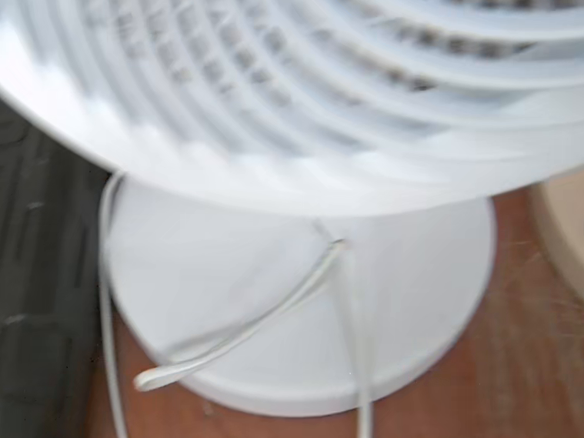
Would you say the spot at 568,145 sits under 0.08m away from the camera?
no
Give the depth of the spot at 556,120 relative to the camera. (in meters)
0.136m
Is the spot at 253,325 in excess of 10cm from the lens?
yes
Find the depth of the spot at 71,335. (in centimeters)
23.8cm
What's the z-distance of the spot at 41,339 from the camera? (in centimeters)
22.2cm
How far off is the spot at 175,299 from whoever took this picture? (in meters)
0.276m
